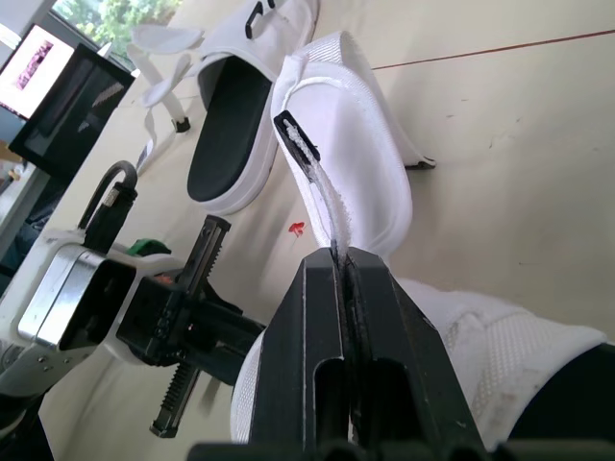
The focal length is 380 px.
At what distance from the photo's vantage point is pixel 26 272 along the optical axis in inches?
5.61

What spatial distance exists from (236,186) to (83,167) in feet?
1.637

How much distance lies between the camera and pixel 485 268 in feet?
0.519

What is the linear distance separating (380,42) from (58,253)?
24.7 centimetres

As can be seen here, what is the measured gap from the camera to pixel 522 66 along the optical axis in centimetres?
18.9

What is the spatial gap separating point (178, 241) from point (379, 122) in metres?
0.250

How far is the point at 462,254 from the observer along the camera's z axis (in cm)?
16.7

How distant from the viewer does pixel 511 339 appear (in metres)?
0.085

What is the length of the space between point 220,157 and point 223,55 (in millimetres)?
83

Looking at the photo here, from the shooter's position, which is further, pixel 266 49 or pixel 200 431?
pixel 266 49

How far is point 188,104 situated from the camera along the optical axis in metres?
0.453

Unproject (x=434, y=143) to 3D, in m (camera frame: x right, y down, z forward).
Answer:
(0.066, -0.049, 0.203)

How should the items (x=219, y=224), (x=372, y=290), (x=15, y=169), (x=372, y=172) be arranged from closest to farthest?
(x=372, y=290)
(x=372, y=172)
(x=219, y=224)
(x=15, y=169)

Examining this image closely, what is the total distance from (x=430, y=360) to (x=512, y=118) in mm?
159

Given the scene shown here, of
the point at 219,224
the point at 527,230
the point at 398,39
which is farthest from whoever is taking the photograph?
the point at 398,39

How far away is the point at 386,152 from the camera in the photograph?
0.414 ft

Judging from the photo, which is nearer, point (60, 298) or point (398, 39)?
point (60, 298)

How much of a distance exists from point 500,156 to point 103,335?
203 mm

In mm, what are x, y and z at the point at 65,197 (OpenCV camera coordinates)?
(-412, -61, 619)

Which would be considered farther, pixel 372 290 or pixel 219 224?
pixel 219 224

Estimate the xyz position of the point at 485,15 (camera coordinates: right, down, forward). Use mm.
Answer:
(103, -130, 221)

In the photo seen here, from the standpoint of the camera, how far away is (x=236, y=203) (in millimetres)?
282

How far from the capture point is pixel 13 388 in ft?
0.740
